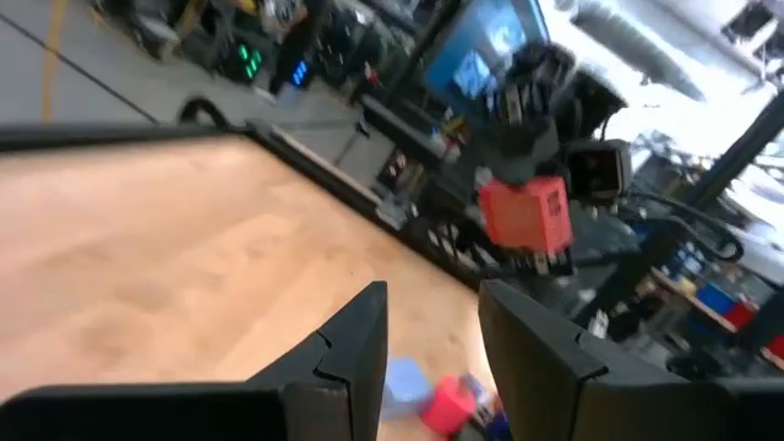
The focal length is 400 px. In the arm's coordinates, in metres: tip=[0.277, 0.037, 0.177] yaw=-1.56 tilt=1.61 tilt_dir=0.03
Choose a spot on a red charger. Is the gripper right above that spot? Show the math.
Red charger: at (527, 212)
Where the gripper would land: below the picture
Error right in the picture ≈ 0.085 m
Error up in the picture ≈ 0.176 m
Picture right, in the arm's axes = (cos(yaw), sin(yaw)) = (cos(-1.56), sin(-1.56)) = (0.011, -1.000)
Picture up, in the arm's axes = (-sin(yaw), cos(yaw)) = (1.000, 0.011)
Move = error right × picture right + error up × picture up = 0.085 × (0.011, -1.000) + 0.176 × (1.000, 0.011) = (0.177, -0.083) m
Target = tip + move = (0.277, 0.037) + (0.177, -0.083) = (0.454, -0.046) m
Distance to move = √(0.177² + (-0.083)²) = 0.195 m
Lined up (within 0.02 m)? 0.195 ≥ 0.02, so no
